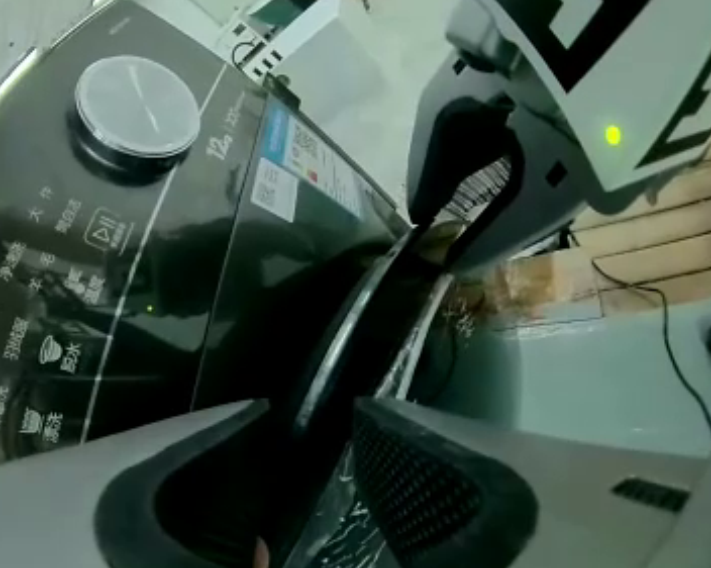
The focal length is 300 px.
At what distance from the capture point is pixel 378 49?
1.770 metres

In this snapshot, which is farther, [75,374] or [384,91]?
[384,91]

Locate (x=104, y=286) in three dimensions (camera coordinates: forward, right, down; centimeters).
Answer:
(10.2, -10.4, 0.3)

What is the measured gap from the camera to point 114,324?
0.340ft

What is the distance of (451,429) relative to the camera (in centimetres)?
7.9

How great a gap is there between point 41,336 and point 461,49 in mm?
195

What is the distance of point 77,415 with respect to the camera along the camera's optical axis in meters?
0.086

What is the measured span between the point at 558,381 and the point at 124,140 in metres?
0.884

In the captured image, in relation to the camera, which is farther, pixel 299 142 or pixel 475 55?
pixel 299 142

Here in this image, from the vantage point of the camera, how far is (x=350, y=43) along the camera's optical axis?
5.227ft

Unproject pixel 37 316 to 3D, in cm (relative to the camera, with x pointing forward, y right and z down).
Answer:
(8.0, -11.9, 1.6)

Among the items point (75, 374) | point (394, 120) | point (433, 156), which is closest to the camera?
point (75, 374)

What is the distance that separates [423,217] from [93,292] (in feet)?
0.625

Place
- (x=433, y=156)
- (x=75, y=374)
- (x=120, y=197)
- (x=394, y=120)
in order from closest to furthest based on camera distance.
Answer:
(x=75, y=374) → (x=120, y=197) → (x=433, y=156) → (x=394, y=120)

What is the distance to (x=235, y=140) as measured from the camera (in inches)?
6.89

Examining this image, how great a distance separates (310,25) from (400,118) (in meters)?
0.918

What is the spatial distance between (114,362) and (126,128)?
0.106 metres

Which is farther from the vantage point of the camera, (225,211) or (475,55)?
(225,211)

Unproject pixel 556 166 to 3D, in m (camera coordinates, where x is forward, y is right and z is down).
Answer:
(0.112, 0.085, -0.046)

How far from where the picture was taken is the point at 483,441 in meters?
0.071

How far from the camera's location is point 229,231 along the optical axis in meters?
0.158

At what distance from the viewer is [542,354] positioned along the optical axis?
0.717 metres
